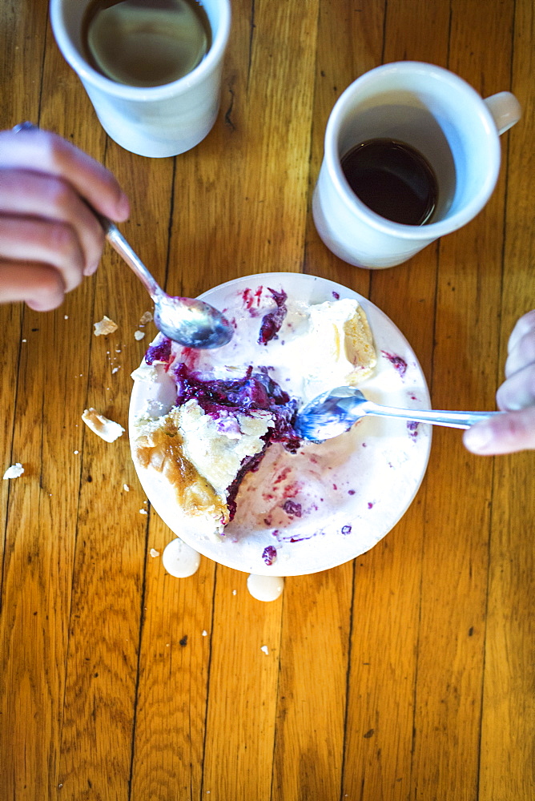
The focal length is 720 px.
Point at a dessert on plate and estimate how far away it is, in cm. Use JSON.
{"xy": [245, 396], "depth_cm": 43.2}
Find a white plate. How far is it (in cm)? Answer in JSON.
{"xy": [322, 472], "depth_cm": 45.0}
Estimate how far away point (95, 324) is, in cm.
46.9
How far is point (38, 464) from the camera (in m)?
0.472
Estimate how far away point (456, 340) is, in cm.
48.0
